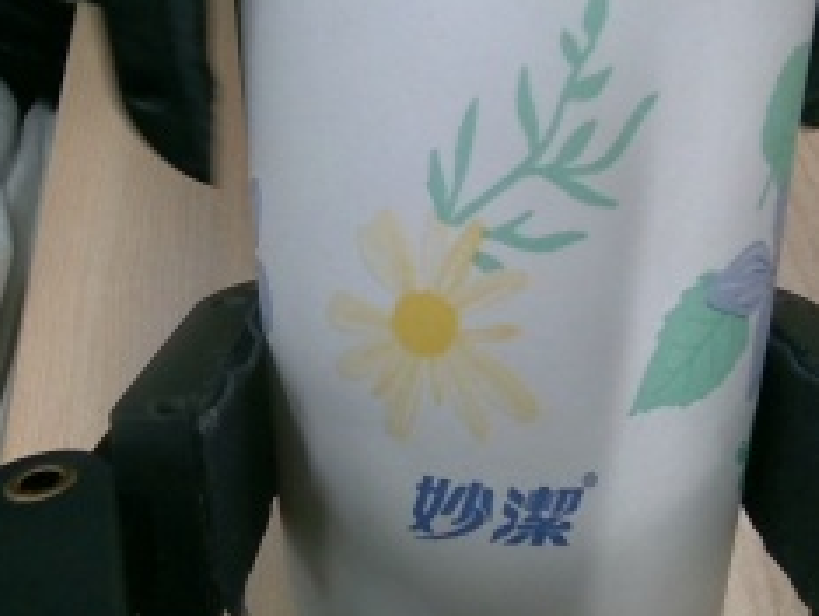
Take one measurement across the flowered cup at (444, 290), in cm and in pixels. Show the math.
Physical size ≈ 4.8 cm
Opposite edges: (264, 290), (771, 290)
Apparent size = 771 - 264 = 507 px
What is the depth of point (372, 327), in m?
0.067
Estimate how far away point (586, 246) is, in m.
0.061
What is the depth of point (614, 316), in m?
0.063
